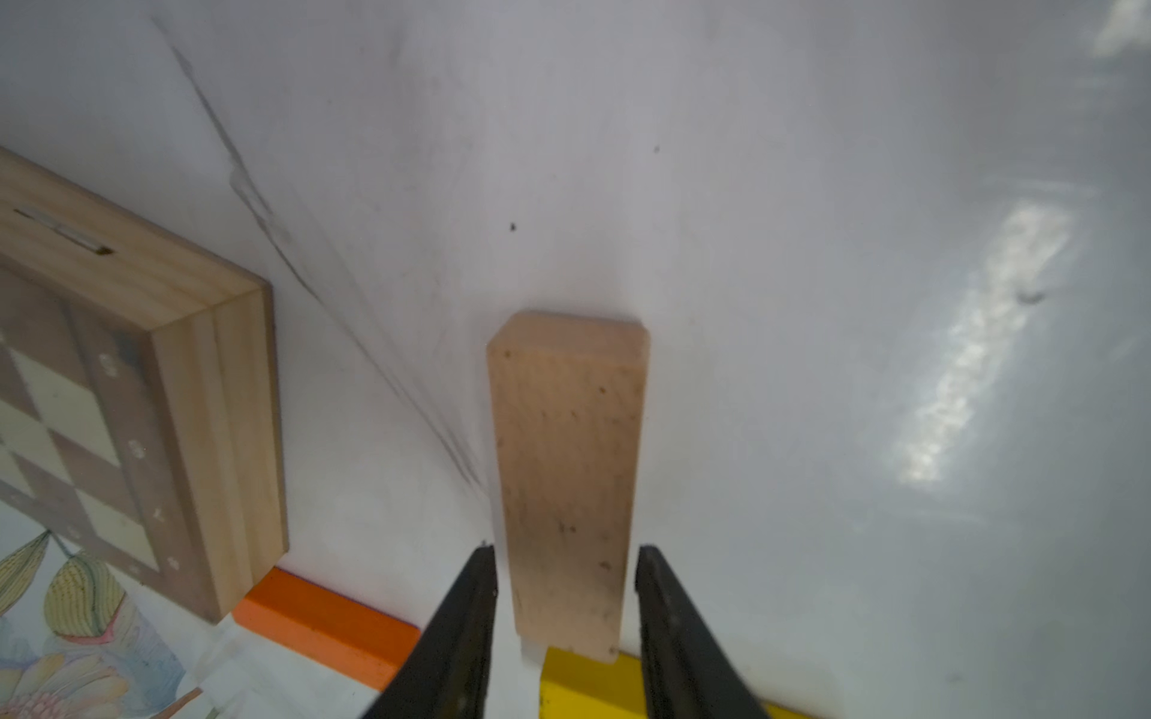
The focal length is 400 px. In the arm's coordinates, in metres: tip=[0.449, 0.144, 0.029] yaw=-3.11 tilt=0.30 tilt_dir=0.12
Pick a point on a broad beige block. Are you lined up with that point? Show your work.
Broad beige block: at (565, 365)
Where the gripper would land: (564, 574)
Error right in the image ≈ 0.000 m
Error up in the image ≈ 0.054 m
Image right, in the arm's axes = (cos(yaw), sin(yaw)) = (cos(-3.11), sin(-3.11)) = (-1.000, -0.032)
Image up, in the arm's axes = (-sin(yaw), cos(yaw)) = (0.032, -1.000)
Move = error right × image right + error up × image up = 0.000 × (-1.000, -0.032) + 0.054 × (0.032, -1.000) = (0.002, -0.054) m
Target = tip + move = (0.449, 0.144) + (0.002, -0.054) = (0.451, 0.090) m
Length of the move = √(0.002² + (-0.054)²) = 0.054 m
Lined up (within 0.02 m)? 0.054 ≥ 0.02, so no
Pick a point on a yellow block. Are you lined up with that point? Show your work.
Yellow block: at (585, 690)
Where the gripper would land: (564, 574)
Error right in the image ≈ 0.006 m
Error up in the image ≈ -0.052 m
Image right, in the arm's axes = (cos(yaw), sin(yaw)) = (cos(-3.11), sin(-3.11)) = (-1.000, -0.032)
Image up, in the arm's axes = (-sin(yaw), cos(yaw)) = (0.032, -1.000)
Move = error right × image right + error up × image up = 0.006 × (-1.000, -0.032) + (-0.052) × (0.032, -1.000) = (-0.008, 0.052) m
Target = tip + move = (0.449, 0.144) + (-0.008, 0.052) = (0.441, 0.196) m
Length of the move = √((-0.008)² + 0.052²) = 0.053 m
Lined up (within 0.02 m)? 0.053 ≥ 0.02, so no
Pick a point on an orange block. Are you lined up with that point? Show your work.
Orange block: at (361, 642)
Where the gripper would land: (564, 574)
Error right in the image ≈ -0.082 m
Error up in the image ≈ -0.079 m
Image right, in the arm's axes = (cos(yaw), sin(yaw)) = (cos(-3.11), sin(-3.11)) = (-1.000, -0.032)
Image up, in the arm's axes = (-sin(yaw), cos(yaw)) = (0.032, -1.000)
Move = error right × image right + error up × image up = -0.082 × (-1.000, -0.032) + (-0.079) × (0.032, -1.000) = (0.079, 0.082) m
Target = tip + move = (0.449, 0.144) + (0.079, 0.082) = (0.528, 0.226) m
Length of the move = √(0.079² + 0.082²) = 0.114 m
Lined up (within 0.02 m)? 0.114 ≥ 0.02, so no
